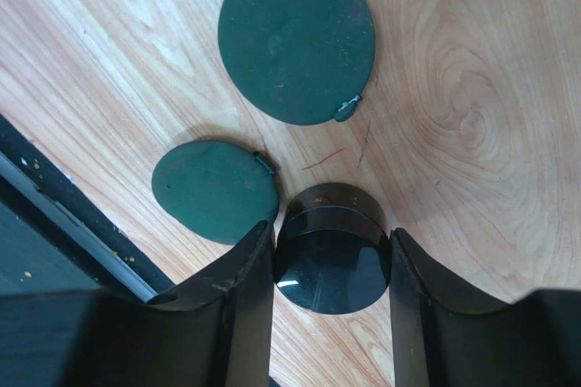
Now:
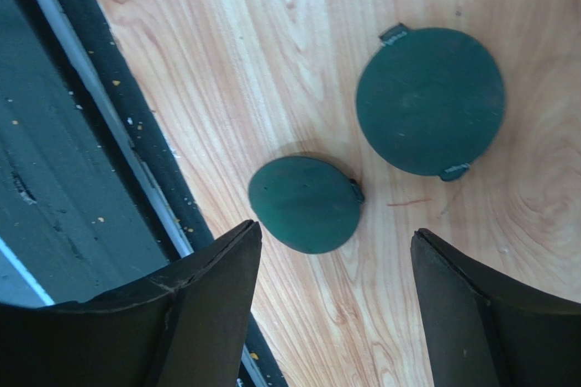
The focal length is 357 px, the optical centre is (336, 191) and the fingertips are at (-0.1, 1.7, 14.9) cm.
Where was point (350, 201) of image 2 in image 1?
[260, 174]
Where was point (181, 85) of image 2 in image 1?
[48, 104]
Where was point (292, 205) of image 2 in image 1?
[203, 197]
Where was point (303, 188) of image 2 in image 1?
[206, 175]
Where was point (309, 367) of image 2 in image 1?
[297, 365]
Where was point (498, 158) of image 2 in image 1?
[392, 82]
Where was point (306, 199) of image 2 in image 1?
[214, 185]
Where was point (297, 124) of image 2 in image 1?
[179, 110]
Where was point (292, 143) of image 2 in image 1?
[184, 132]
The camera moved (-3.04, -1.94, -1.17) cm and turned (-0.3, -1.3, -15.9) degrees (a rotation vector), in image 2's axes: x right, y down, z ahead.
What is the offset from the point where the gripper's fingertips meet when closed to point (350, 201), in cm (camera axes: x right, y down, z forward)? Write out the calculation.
Same point in image 1: (260, 174)
Lens distortion: small
With the camera's turn undone = (260, 174) rotated by (0.3, 1.3, 15.9) degrees = (276, 153)
Disparity in x = 276 - 350 = -74 px
Pixels from centre = 276 - 336 = -60 px
Depth = (focal length * move right - pixels from centre * move ahead) / disparity = (357 * (-3.04) - (-60) * (-1.17)) / (-74) = (-1085.28 - 70.2) / (-74) = -1155.48 / (-74) = 15.6 cm
Right of the camera = (x - centre x) * depth / focal length = (350 - 336) * 15.6 / 357 = 0.6 cm
Down from the camera = (y - centre y) * depth / focal length = (201 - 191) * 15.6 / 357 = 0.4 cm
From the fingertips = (right, down, depth) - fingertips = (0.6, 0.4, 15.6) - (-0.1, 1.7, 14.9) = (0.7, -1.3, 0.7) cm
Is that point where the fingertips would close? maybe
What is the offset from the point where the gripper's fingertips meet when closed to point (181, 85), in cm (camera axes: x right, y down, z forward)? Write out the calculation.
Same point in image 1: (48, 104)
Lens distortion: small
With the camera's turn undone = (48, 104) rotated by (0.3, 1.3, 15.9) degrees = (95, 30)
Disparity in x = 95 - 181 = -86 px
Pixels from centre = 95 - 336 = -241 px
Depth = (focal length * move right - pixels from centre * move ahead) / disparity = (357 * (-3.04) - (-241) * (-1.17)) / (-86) = (-1085.28 - 281.97) / (-86) = -1367.25 / (-86) = 15.9 cm
Right of the camera = (x - centre x) * depth / focal length = (181 - 336) * 15.9 / 357 = -6.9 cm
Down from the camera = (y - centre y) * depth / focal length = (85 - 191) * 15.9 / 357 = -4.7 cm
From the fingertips = (right, down, depth) - fingertips = (-6.9, -4.7, 15.9) - (-0.1, 1.7, 14.9) = (-6.8, -6.4, 1.0) cm
Is that point where the fingertips would close? no
